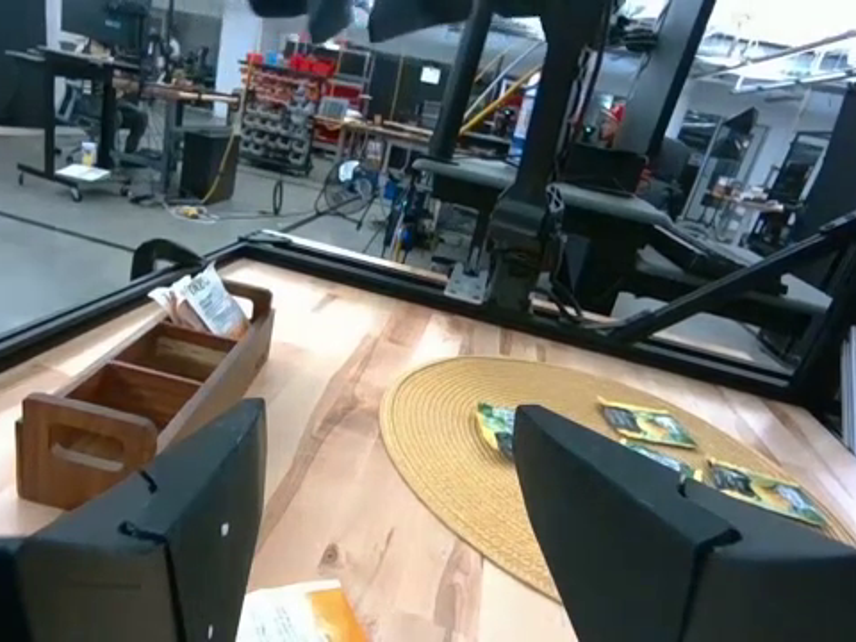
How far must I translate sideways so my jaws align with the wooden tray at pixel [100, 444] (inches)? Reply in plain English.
The sideways correction needed to align the end effector with the wooden tray at pixel [100, 444] is 6.3 in to the left.

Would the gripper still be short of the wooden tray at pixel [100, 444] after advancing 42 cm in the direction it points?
No.

